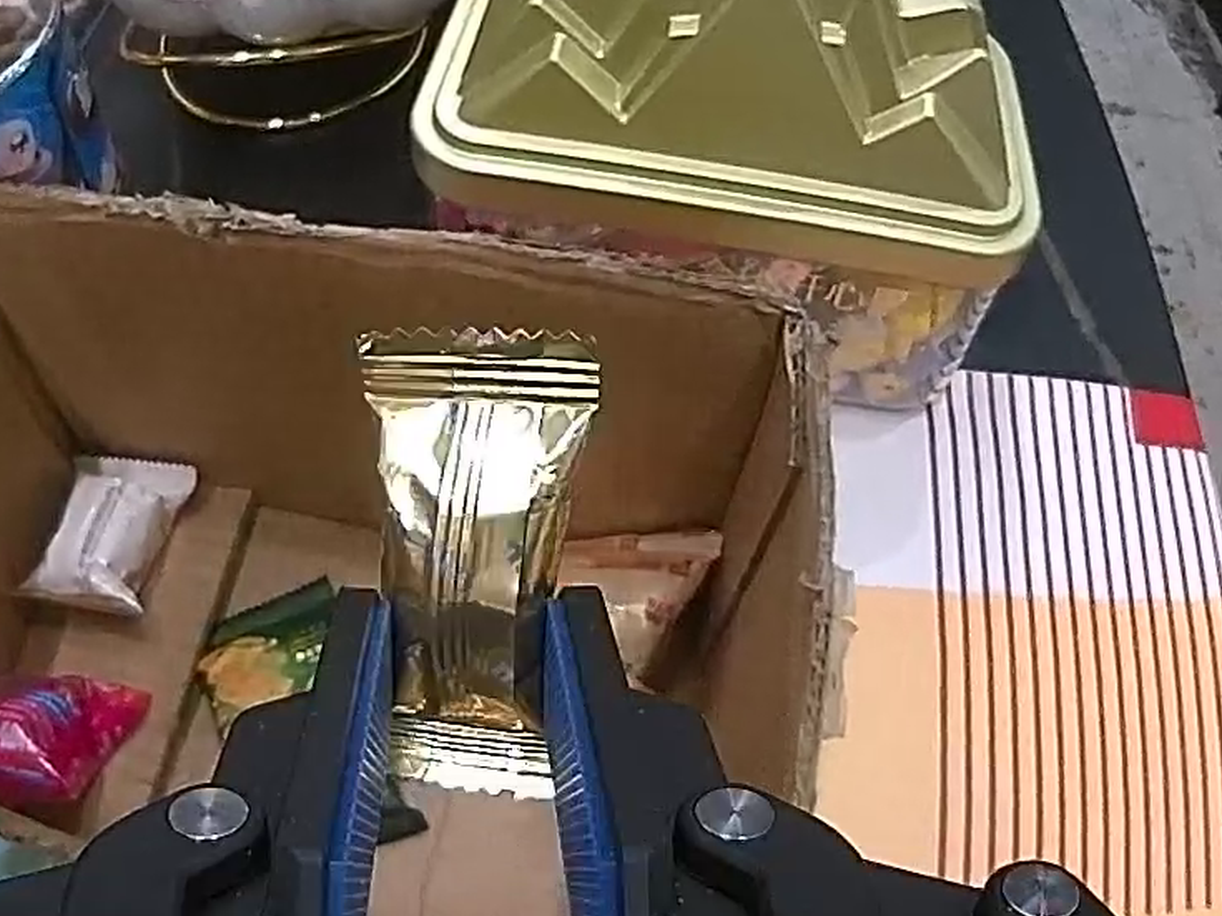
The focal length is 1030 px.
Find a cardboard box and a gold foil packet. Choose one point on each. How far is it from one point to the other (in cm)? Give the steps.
Cardboard box: at (197, 333), depth: about 27.9 cm
Gold foil packet: at (482, 416), depth: about 12.3 cm
Offset in the image plane: about 7.8 cm
Depth offset = 27.9 - 12.3 = 15.6 cm
Distance = sqrt(offset in the image plane^2 + depth offset^2) = sqrt(7.8^2 + 15.6^2) = 17.4 cm
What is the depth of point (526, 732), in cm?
12.3
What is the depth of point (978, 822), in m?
0.28
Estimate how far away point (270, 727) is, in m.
0.09
